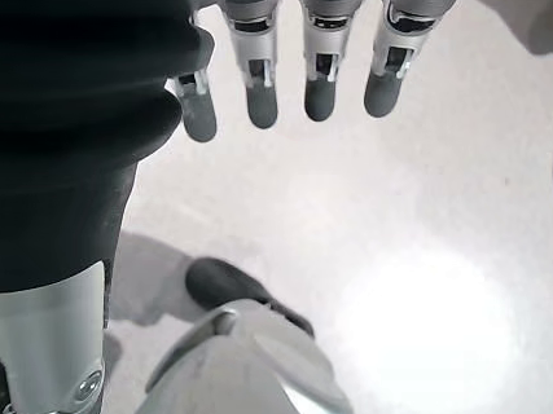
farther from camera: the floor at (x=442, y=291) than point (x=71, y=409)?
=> yes
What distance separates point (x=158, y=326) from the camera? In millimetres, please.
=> Its depth is about 581mm.
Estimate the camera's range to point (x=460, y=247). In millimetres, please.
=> 575mm or so.
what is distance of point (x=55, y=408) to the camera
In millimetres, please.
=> Around 82mm.
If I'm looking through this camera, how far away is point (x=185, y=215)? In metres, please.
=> Its depth is about 0.591m.
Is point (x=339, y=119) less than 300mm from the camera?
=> no
